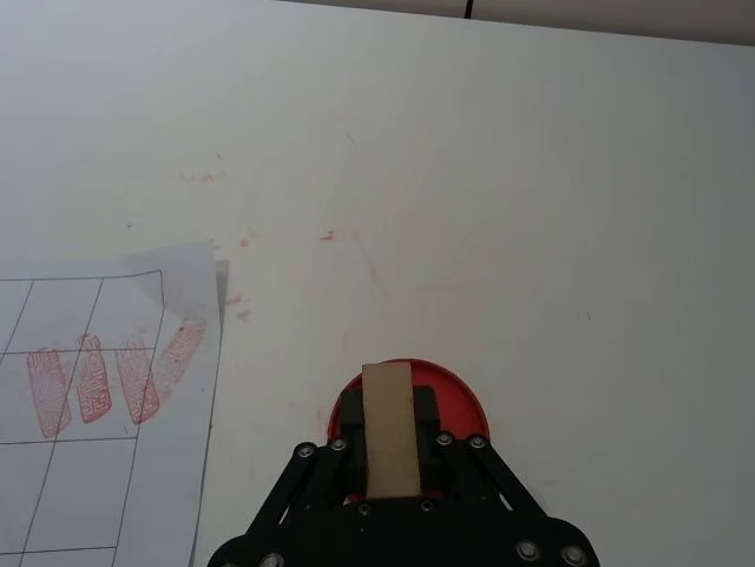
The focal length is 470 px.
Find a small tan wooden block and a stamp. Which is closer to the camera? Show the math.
Small tan wooden block: pixel (386, 383), depth ≈ 16.1 cm
Stamp: pixel (48, 378), depth ≈ 20.8 cm
Compare the depths: 16.1 < 20.8
Answer: small tan wooden block
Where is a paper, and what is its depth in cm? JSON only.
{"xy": [103, 436], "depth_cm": 19.6}
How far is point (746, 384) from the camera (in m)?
0.21
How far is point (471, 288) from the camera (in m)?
0.24
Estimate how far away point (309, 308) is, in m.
0.23
